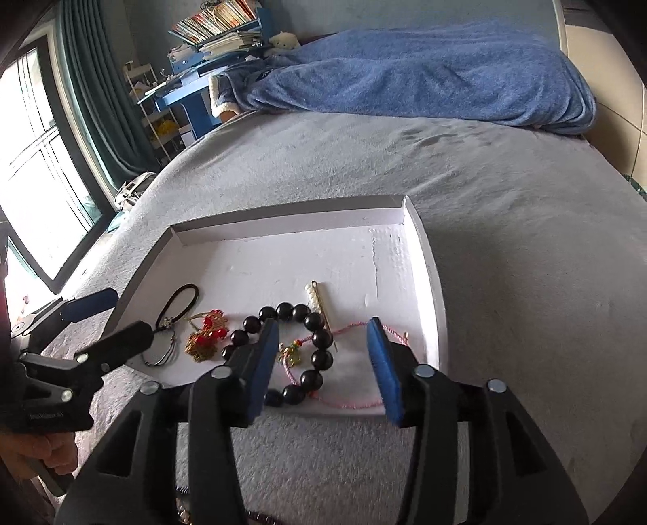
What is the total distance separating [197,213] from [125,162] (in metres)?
1.66

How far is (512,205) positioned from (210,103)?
2.04 metres

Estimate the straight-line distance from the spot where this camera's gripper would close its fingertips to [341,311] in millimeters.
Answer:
65

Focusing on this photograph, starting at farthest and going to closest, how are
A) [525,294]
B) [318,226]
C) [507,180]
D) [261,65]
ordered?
[261,65], [507,180], [318,226], [525,294]

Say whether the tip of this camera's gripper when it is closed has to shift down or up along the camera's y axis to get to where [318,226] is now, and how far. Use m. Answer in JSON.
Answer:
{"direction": "up", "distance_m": 0.077}

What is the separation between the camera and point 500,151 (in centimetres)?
35.1

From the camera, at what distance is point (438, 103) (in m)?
0.56

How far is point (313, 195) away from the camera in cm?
33.1

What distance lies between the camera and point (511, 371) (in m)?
0.13

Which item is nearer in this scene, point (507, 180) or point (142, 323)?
point (142, 323)

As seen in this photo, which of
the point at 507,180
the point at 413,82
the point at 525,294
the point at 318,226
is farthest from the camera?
the point at 413,82

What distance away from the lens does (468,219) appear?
0.24 meters

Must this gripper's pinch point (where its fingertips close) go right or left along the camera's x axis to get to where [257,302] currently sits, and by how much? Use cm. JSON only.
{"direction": "left", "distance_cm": 5.7}

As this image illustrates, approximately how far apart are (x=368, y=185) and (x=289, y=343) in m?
0.23

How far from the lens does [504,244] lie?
0.21 metres

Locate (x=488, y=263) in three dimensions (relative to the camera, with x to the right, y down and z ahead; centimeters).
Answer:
(15.8, -0.1, 19.6)

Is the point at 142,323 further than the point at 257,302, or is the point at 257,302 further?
the point at 257,302

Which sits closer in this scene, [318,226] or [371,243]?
[371,243]

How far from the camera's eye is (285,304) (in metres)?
0.19

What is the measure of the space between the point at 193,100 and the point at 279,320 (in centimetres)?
191.0

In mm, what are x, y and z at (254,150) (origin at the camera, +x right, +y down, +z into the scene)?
(-152, -262, 516)

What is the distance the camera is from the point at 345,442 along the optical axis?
12.5 cm

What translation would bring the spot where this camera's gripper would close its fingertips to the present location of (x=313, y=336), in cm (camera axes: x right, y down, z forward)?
(-0.6, 1.2, 3.5)

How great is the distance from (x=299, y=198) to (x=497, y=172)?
1.040 feet

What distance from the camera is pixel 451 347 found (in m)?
0.15

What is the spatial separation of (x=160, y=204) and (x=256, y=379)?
18.89 inches

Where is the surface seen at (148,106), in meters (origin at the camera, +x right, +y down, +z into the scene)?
(-1.380, -1.271, 1.324)
